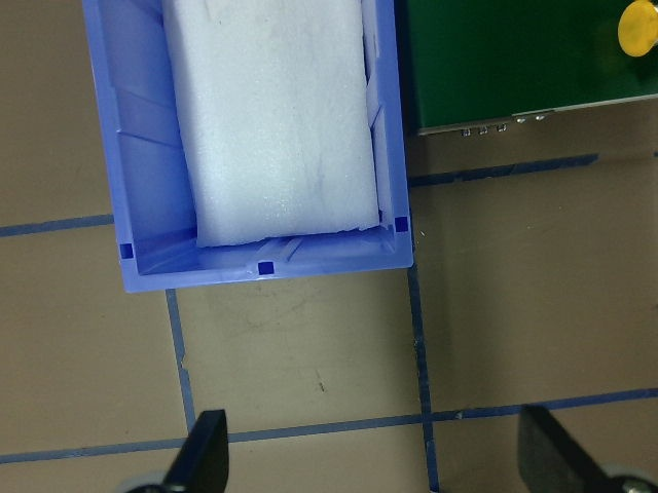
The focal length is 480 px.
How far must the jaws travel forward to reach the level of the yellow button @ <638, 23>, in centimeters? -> 21.2 centimeters
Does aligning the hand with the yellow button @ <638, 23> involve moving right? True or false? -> true
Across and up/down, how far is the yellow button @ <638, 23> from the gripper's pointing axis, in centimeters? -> right by 21.6 centimeters; up by 20.4 centimeters
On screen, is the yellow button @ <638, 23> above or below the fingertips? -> above
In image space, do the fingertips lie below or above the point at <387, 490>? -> above
